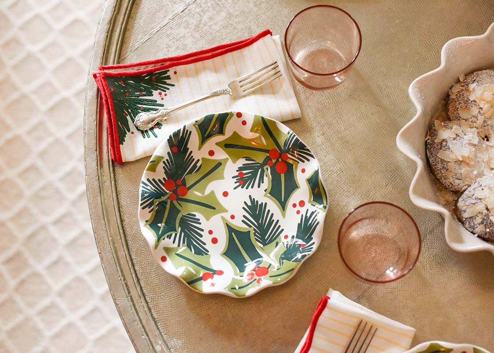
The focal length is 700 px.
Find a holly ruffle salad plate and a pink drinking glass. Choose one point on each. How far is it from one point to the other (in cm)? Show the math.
Holly ruffle salad plate: at (232, 204), depth ≈ 79.6 cm
Pink drinking glass: at (322, 45), depth ≈ 82.0 cm
Difference in the image plane ≈ 21.2 cm
Depth difference = 82.0 - 79.6 = 2.4 cm
Total distance = √(difference in the image plane² + depth difference²) = √(21.2² + 2.4²) = 21.3 cm
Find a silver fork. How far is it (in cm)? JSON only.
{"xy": [230, 89], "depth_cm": 81.2}
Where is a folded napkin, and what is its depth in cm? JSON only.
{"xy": [189, 86], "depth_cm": 81.9}
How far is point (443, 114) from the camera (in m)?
0.788
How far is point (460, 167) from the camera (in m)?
0.747
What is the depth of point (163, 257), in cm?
76.7
